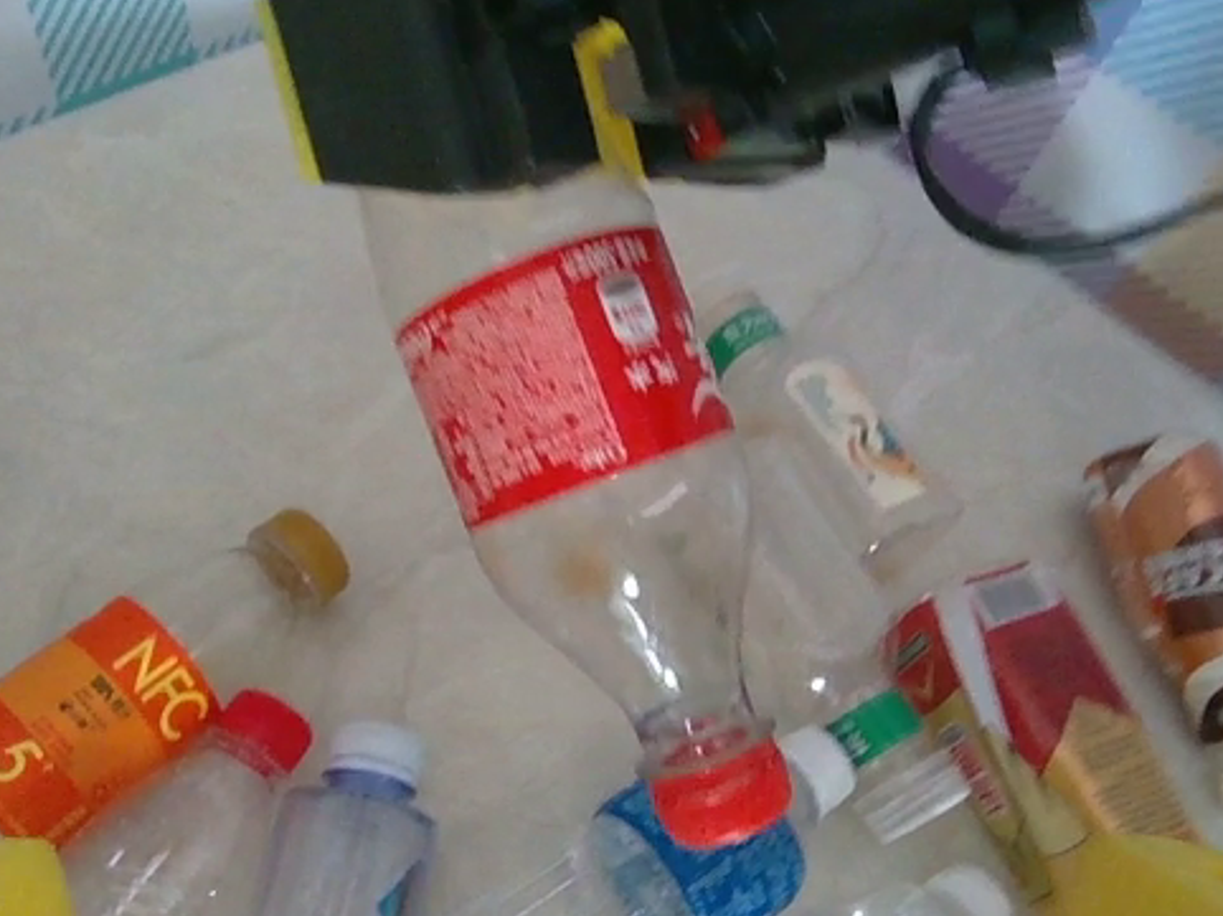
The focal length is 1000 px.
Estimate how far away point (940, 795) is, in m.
0.366
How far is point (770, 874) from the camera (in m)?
0.327
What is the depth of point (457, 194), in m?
0.159
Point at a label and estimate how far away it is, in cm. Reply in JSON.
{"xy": [559, 371], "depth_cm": 18.7}
